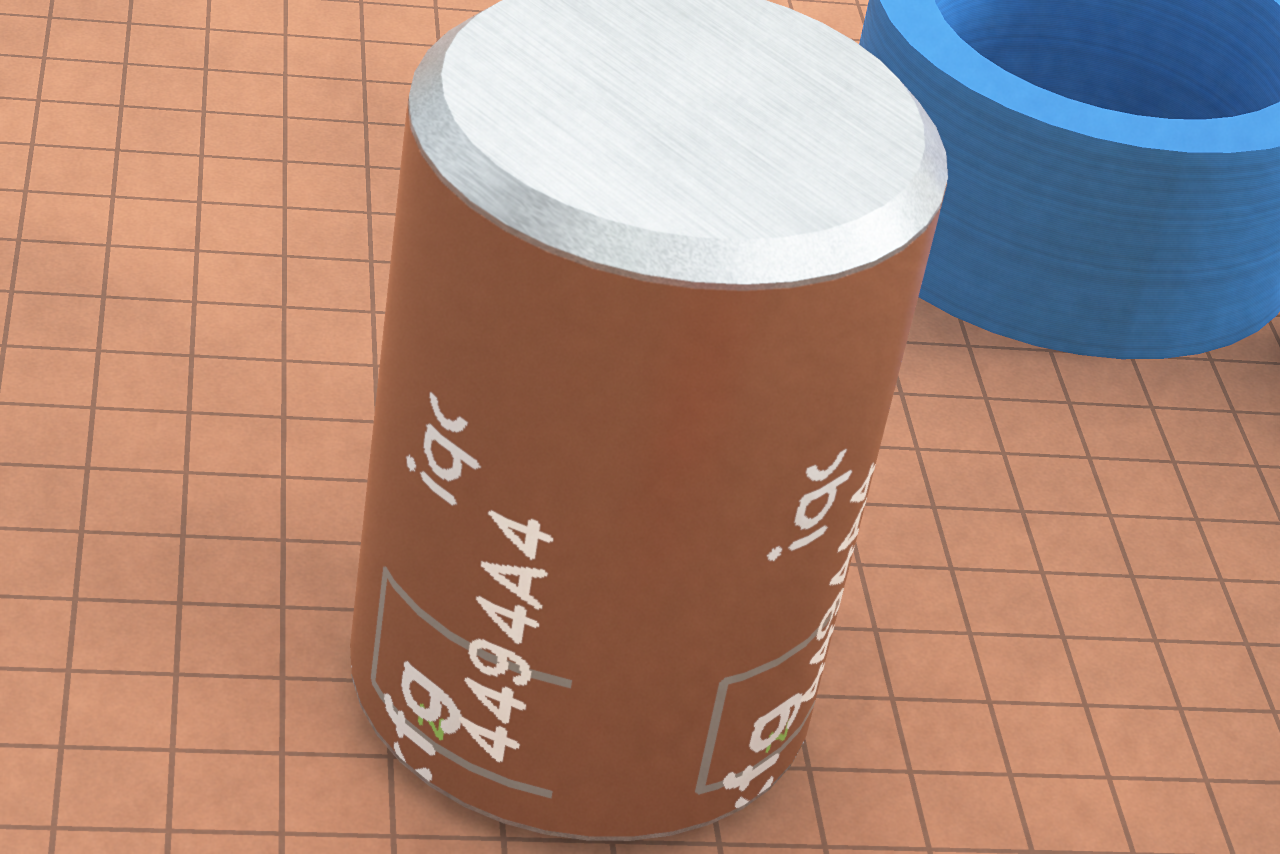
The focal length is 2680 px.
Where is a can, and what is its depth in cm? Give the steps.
Position in the image: (631, 401)
Edge pixels: (377, 388), (880, 442)
Size in pixels = sqrt((880 - 377)^2 + (442 - 388)^2) = 506 px
True size: about 7.2 cm
Distance = focal length * true size / size in pixels = 2680 * 7.2 / 506 = 38.1 cm
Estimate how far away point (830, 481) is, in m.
0.370
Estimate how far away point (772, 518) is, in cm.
36.6
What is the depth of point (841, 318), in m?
0.348
